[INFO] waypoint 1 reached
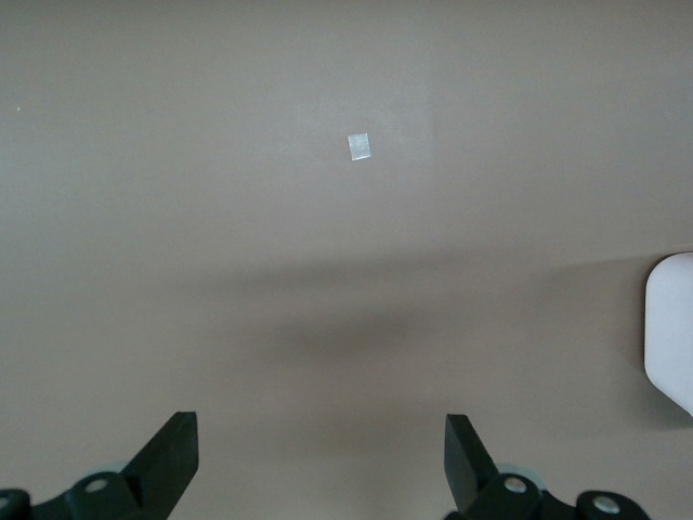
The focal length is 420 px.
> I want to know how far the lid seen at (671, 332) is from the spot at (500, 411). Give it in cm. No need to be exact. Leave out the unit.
23
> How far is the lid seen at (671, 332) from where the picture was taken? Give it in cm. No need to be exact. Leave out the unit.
51
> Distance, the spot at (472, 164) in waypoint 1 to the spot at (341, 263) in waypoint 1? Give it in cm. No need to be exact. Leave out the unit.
20
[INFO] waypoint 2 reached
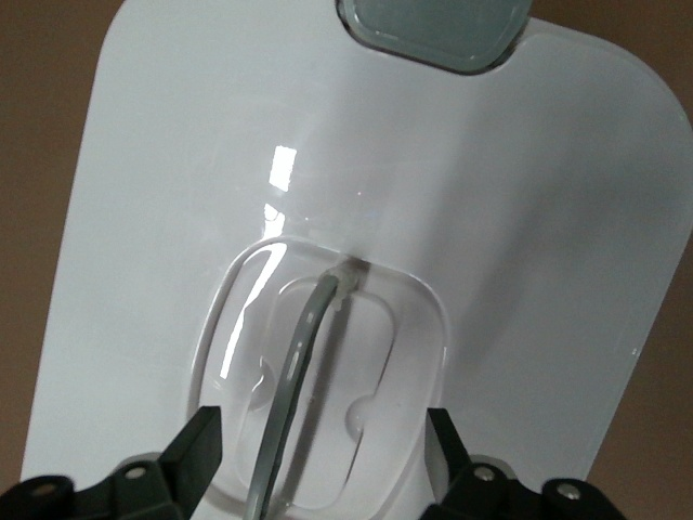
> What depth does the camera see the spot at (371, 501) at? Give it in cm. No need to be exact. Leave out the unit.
24
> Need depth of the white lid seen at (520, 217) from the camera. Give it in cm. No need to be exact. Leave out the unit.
20
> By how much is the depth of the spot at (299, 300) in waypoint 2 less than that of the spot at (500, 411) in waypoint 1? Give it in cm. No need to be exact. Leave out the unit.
36
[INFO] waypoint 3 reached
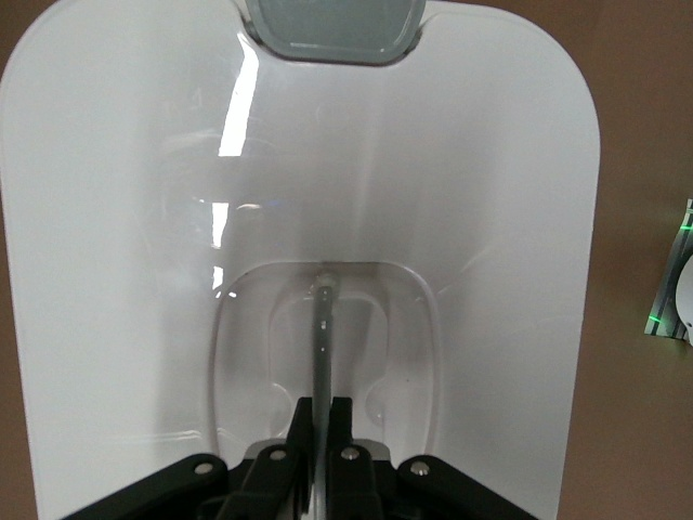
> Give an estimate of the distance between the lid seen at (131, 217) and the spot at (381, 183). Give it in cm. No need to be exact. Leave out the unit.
11
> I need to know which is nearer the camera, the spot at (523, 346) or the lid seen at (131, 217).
lid seen at (131, 217)
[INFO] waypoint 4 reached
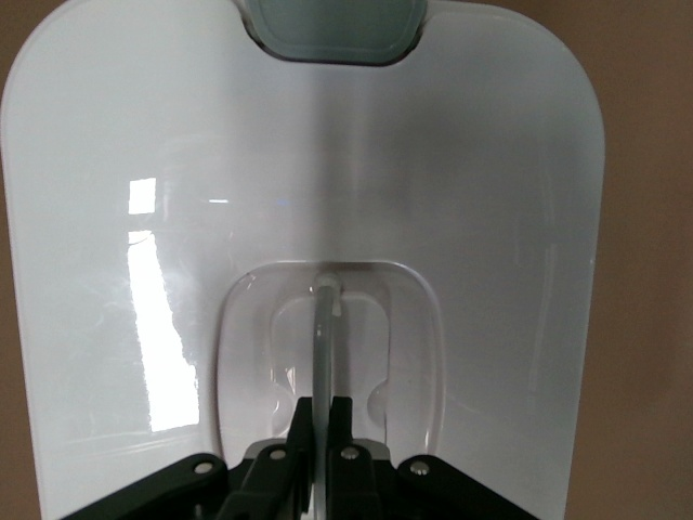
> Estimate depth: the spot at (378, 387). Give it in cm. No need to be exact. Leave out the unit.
21
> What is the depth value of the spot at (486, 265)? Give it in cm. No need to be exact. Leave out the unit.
21
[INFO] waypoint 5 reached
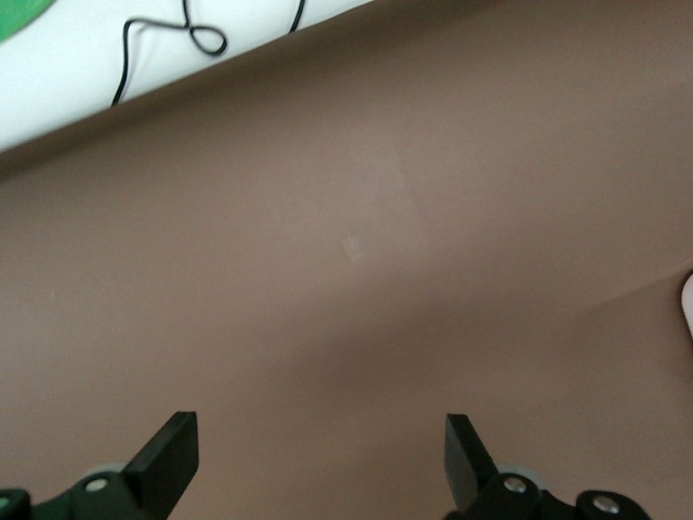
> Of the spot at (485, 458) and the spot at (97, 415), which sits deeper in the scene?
spot at (97, 415)
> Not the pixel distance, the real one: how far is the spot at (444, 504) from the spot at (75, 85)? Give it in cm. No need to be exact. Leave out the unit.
68
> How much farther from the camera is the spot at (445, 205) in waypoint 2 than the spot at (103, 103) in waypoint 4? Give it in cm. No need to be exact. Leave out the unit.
3
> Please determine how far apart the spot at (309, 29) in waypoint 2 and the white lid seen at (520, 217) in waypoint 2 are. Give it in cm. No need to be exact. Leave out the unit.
14
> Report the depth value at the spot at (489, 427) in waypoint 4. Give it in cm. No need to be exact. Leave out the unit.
22
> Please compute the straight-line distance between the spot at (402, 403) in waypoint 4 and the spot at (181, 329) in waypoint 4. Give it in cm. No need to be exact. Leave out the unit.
11
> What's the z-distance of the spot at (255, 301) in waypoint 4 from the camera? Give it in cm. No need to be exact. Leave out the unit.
20
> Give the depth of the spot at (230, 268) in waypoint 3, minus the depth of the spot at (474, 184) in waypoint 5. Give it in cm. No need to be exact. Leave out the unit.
-31
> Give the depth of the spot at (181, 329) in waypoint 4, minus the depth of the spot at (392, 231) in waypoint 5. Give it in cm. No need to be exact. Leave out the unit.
-32
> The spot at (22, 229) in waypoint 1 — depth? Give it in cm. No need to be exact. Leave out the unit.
53
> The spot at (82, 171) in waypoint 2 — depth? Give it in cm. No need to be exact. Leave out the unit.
23
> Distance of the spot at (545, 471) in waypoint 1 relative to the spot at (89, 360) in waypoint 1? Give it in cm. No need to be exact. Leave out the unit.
66
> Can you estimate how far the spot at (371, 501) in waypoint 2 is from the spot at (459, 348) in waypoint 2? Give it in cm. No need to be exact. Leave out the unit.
10
